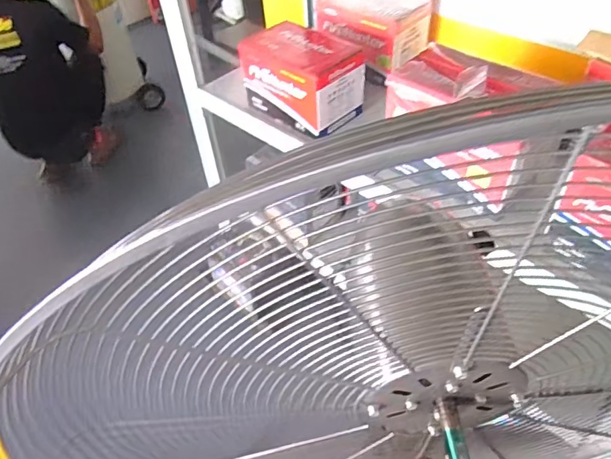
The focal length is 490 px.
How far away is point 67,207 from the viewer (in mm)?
2312

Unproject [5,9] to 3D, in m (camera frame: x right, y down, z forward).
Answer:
(-1.123, -0.822, 1.846)

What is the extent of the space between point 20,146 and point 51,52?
0.407 m

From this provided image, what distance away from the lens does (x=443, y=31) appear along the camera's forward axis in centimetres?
162.6

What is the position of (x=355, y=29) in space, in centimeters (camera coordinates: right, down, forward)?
(14.1, -56.3, 139.1)

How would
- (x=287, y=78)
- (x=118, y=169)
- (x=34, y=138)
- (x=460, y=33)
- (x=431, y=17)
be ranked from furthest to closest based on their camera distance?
(x=118, y=169) → (x=34, y=138) → (x=460, y=33) → (x=431, y=17) → (x=287, y=78)

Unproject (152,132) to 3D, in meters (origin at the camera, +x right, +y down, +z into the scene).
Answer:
(-0.846, -0.535, 2.732)

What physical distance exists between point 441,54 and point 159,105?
195.3 cm

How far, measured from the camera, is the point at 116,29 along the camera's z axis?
237.8 centimetres

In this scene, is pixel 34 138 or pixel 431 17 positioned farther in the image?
pixel 34 138

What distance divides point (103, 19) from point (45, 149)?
2.211ft

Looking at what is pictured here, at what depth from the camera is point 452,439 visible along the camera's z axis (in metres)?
0.417

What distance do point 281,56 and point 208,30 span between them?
163.6 centimetres

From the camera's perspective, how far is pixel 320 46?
1246 mm

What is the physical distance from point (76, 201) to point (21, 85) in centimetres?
58.0

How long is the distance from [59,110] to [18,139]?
0.206 meters

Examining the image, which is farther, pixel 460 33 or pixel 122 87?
pixel 122 87

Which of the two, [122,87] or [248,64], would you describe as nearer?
[248,64]

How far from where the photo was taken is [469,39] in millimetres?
1570

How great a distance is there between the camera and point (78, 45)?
2.107 m

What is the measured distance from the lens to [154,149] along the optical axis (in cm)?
277.1

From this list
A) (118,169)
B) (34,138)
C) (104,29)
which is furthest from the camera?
(118,169)

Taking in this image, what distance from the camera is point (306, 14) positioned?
5.759 feet
